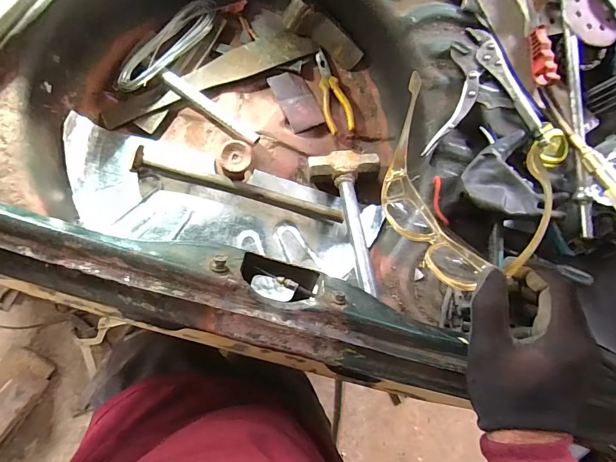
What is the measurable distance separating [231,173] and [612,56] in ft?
2.180

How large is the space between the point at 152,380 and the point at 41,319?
0.986 m

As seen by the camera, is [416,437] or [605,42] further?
[416,437]

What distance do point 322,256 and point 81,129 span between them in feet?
1.526

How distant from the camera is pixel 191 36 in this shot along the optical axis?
67.1 centimetres

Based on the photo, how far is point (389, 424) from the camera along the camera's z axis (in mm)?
1421

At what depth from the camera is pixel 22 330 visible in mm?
1198

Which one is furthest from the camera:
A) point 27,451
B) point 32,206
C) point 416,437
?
point 416,437

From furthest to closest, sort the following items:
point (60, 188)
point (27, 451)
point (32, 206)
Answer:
1. point (27, 451)
2. point (60, 188)
3. point (32, 206)

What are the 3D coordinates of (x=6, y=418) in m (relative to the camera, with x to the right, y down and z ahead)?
(-0.925, 0.575, 1.121)

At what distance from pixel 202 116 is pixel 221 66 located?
0.100 metres

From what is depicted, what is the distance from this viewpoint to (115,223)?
617mm

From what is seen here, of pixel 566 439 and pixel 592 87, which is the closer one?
pixel 566 439

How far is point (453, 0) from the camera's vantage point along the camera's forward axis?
0.621 m

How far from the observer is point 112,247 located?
0.286 m

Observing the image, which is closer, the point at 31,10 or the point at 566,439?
the point at 566,439

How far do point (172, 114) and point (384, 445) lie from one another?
1340 millimetres

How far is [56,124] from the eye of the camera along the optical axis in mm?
594

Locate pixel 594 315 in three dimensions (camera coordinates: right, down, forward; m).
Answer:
(0.459, 0.136, 0.611)

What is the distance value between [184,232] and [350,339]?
0.417 metres

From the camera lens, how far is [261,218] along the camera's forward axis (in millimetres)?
666

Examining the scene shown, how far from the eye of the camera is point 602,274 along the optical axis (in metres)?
0.606

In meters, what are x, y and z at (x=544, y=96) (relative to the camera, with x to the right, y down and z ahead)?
(0.378, -0.216, 0.609)
